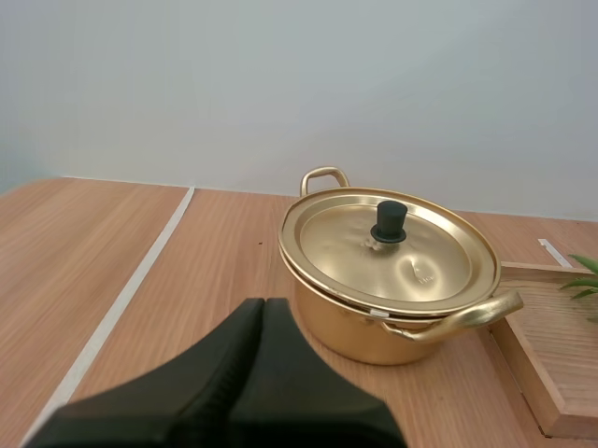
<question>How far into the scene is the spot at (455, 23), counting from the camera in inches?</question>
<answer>Roughly 14.9 inches</answer>
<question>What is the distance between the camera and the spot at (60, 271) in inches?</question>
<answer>Roughly 13.1 inches</answer>
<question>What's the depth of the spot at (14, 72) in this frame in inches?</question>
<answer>Roughly 16.5 inches</answer>
